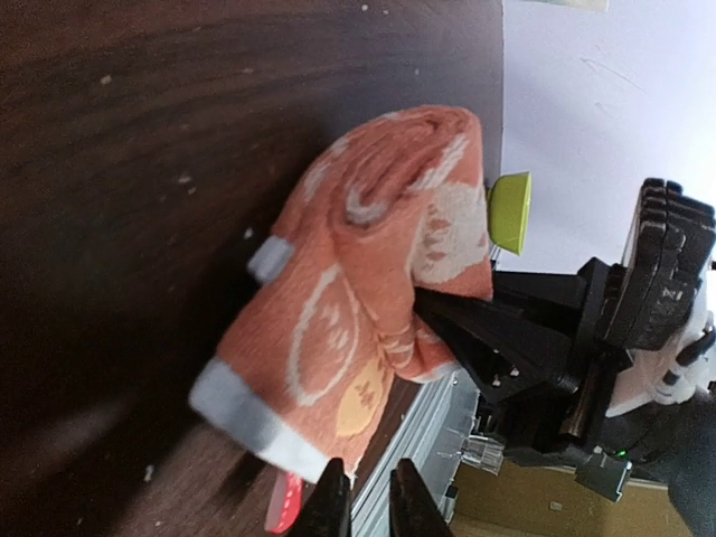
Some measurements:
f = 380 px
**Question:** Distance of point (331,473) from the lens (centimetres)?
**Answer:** Roughly 8.1 centimeters.

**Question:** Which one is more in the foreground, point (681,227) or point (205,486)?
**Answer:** Point (681,227).

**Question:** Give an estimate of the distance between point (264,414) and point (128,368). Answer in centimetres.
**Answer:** Roughly 4.2 centimeters.

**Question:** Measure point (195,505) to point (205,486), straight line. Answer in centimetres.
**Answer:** Roughly 0.7 centimeters.

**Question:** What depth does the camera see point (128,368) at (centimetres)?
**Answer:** Roughly 7.3 centimeters.

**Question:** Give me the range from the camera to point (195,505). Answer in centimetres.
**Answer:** Roughly 9.5 centimeters.

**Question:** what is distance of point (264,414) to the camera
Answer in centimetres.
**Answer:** Roughly 10.0 centimeters.

